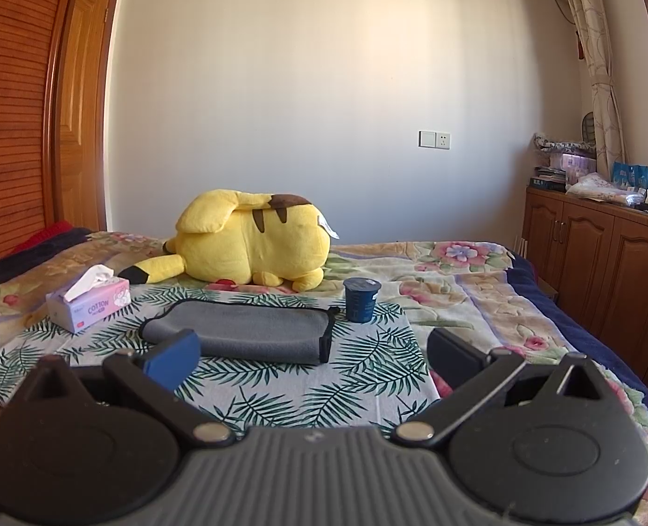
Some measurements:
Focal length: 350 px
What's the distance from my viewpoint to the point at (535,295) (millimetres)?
approx. 795 mm
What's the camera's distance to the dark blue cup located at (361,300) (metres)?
approx. 0.600 m
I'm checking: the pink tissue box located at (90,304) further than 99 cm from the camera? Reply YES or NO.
NO
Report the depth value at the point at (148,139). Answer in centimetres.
approx. 174.5 cm
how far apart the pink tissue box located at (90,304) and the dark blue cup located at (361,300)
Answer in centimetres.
approx. 48.2 cm
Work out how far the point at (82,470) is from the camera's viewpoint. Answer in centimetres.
approx. 3.9 cm
